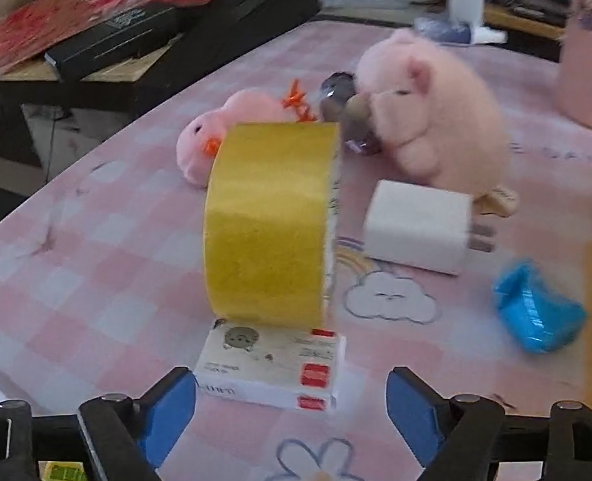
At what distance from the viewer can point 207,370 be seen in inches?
6.98

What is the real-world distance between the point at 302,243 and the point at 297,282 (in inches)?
0.56

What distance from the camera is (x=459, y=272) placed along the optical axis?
0.22 meters

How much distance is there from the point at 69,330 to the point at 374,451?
0.16m

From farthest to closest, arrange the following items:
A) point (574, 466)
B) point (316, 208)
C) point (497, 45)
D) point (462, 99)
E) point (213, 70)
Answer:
point (497, 45)
point (213, 70)
point (462, 99)
point (316, 208)
point (574, 466)

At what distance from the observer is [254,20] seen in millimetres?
520

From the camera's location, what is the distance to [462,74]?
22.7 centimetres

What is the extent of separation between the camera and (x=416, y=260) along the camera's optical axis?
22.9 cm

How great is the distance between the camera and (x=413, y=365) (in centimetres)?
19.0

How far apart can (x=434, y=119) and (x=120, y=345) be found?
7.61 inches

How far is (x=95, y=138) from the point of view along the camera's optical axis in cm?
110.0

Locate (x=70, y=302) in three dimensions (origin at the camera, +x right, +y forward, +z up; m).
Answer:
(-0.119, 0.226, -0.032)

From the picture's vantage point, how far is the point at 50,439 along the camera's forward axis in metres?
0.08

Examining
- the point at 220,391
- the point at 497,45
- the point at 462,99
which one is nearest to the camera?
the point at 220,391

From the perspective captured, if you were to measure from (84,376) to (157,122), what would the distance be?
25.4cm

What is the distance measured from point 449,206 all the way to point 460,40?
15.28 inches

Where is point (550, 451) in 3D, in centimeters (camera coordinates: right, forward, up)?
(4.5, 6.7, -3.6)

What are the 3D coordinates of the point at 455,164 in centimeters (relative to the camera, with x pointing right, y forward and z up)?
(8.7, 24.5, 4.2)

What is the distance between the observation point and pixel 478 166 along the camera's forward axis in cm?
24.4

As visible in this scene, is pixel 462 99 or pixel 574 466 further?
pixel 462 99

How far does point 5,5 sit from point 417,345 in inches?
38.55

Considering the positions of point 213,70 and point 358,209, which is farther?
point 213,70

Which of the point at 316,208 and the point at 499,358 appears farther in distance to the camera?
the point at 499,358
